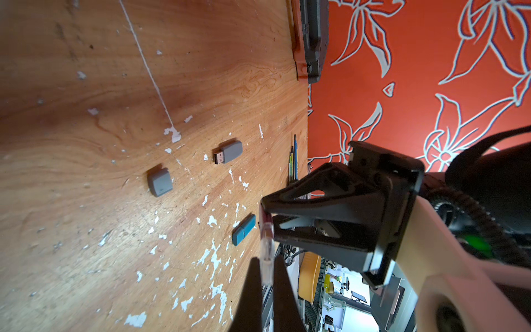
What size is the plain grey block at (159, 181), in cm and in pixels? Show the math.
Actual span ≈ 1.7 cm
Edges: (156, 172), (164, 193)
Span in pixels = √((164 - 156)² + (193 - 172)²) = 22 px
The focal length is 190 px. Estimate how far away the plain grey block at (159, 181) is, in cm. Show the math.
Distance from the camera = focal length · actual span / span in pixels = 190 · 1.7 / 22 = 14.7 cm
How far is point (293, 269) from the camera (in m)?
0.669
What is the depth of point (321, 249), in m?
0.145
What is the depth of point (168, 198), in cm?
15.8
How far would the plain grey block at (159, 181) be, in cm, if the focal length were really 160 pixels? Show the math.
Distance from the camera = focal length · actual span / span in pixels = 160 · 1.7 / 22 = 12.4 cm
